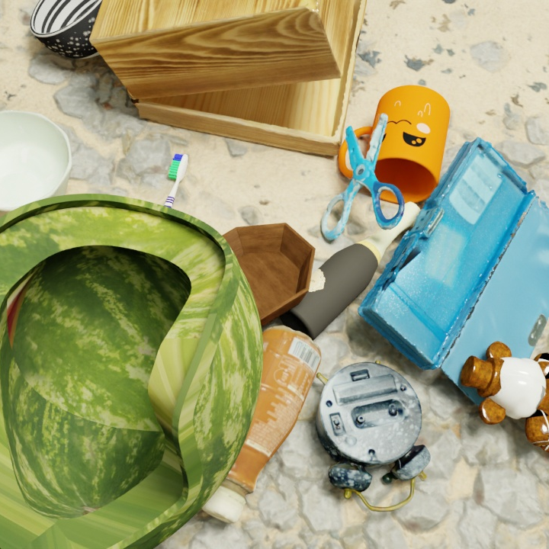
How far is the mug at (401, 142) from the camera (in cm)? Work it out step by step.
Endpoints: (422, 86), (383, 182)
True size ≈ 11.0 cm
Apparent size = √((422 − 383)² + (182 − 86)²) = 104 px
Focal length ≈ 700 px
Depth = focal length × true size ÷ apparent size = 700 × 11.0 ÷ 104 = 74.0 cm
